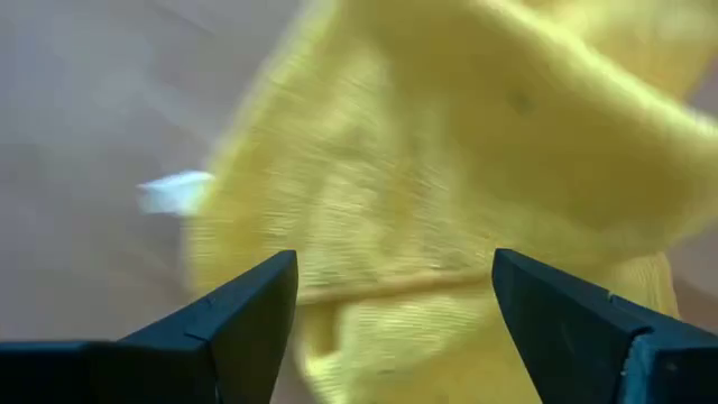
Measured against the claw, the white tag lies left.
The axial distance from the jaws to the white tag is seven centimetres.
